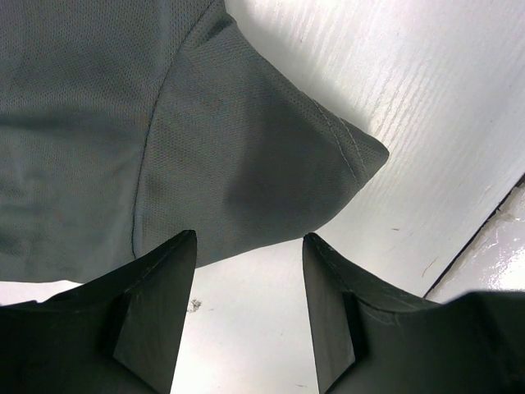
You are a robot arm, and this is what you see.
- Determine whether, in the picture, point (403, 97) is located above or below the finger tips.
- above
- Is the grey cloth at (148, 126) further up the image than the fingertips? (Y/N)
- Y
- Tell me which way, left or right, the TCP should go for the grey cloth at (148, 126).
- left
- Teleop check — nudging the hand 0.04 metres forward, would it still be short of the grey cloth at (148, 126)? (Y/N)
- Y
